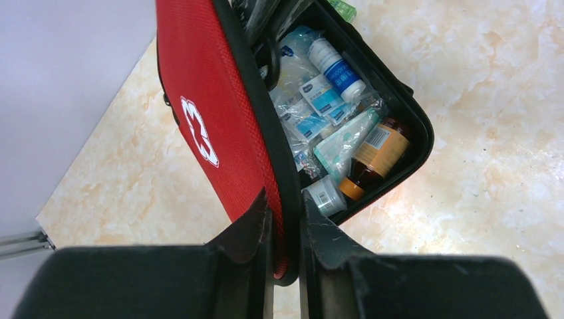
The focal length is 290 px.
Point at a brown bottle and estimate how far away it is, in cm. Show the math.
Location: (382, 149)
Edges: (347, 195), (401, 123)
Apparent span = sqrt((401 - 347)^2 + (195 - 123)^2) = 90 px
Actual span ≈ 9.7 cm
Distance = focal length * actual span / apparent span = 290 * 9.7 / 90 = 31.3 cm
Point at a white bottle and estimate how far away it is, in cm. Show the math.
Location: (324, 56)
Edges: (312, 42), (358, 96)
Apparent span = sqrt((358 - 312)^2 + (96 - 42)^2) = 71 px
Actual span ≈ 8.7 cm
Distance = focal length * actual span / apparent span = 290 * 8.7 / 71 = 35.5 cm
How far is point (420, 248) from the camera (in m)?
0.341
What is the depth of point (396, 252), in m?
0.349
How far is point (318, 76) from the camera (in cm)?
34.6
